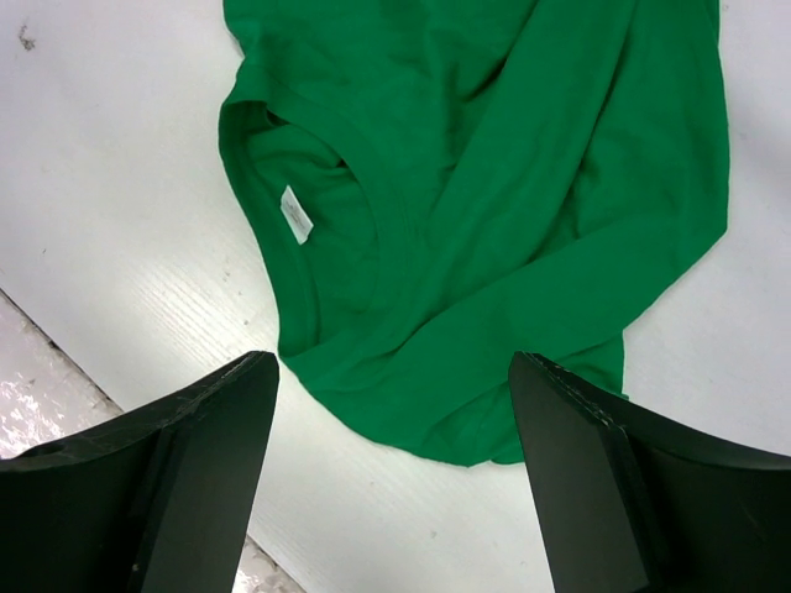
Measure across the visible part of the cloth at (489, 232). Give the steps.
Actual size ≈ 29.6 cm
Opposite edges: (255, 232), (722, 232)
Size in pixels = 722 - 255 = 467 px
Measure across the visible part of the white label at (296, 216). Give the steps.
Actual size ≈ 3.3 cm
Opposite edges: (284, 191), (307, 237)
Size in pixels = √((307 - 284)² + (237 - 191)²) = 51 px
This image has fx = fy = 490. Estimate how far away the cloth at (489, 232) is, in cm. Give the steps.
Distance = focal length × actual size / size in pixels = 490 × 29.6 / 467 = 31.1 cm
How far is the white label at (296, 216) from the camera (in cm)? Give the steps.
Distance = focal length × actual size / size in pixels = 490 × 3.3 / 51 = 31.7 cm
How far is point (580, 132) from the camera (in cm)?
28.0
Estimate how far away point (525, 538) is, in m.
0.328
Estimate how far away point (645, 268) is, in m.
0.285
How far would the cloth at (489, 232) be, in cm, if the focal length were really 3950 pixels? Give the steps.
Distance = focal length × actual size / size in pixels = 3950 × 29.6 / 467 = 250.4 cm
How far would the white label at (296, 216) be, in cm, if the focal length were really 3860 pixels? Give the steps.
Distance = focal length × actual size / size in pixels = 3860 × 3.3 / 51 = 249.8 cm
